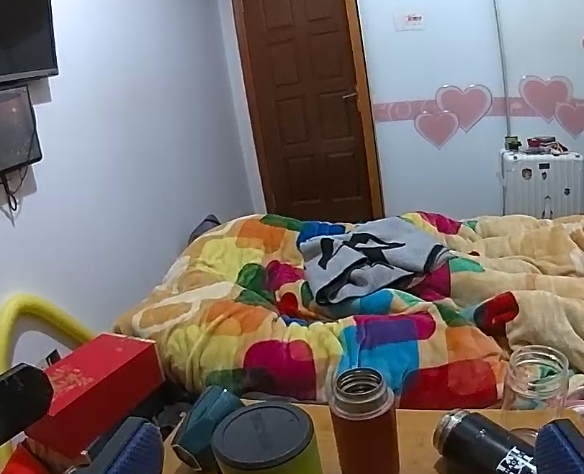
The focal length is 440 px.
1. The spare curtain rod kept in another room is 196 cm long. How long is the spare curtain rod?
196 cm
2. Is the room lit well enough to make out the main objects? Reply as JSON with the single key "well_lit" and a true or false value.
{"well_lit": true}
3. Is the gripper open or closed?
The gripper is open, with its two fingers spread far apart.
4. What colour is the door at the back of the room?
The door is brown.
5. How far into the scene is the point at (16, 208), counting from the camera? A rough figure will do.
137 cm
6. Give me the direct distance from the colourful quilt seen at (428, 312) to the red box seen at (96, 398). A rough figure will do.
62 cm
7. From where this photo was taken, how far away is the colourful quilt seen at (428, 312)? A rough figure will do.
80 cm
